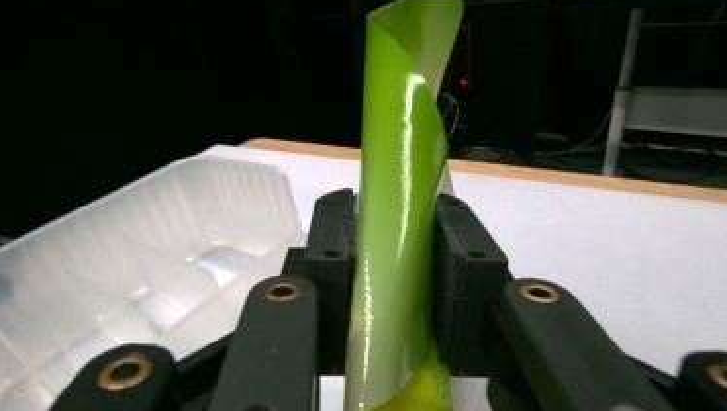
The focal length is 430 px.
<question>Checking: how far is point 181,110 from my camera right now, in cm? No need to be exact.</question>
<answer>Around 130 centimetres</answer>
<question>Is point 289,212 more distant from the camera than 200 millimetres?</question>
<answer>Yes</answer>
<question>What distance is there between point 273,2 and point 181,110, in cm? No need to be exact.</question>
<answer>Around 48 centimetres</answer>
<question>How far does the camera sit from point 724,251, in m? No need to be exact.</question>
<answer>Around 0.32 metres</answer>
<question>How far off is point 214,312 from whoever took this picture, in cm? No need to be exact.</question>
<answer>Around 27 centimetres</answer>
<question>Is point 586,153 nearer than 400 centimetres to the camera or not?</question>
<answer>Yes</answer>
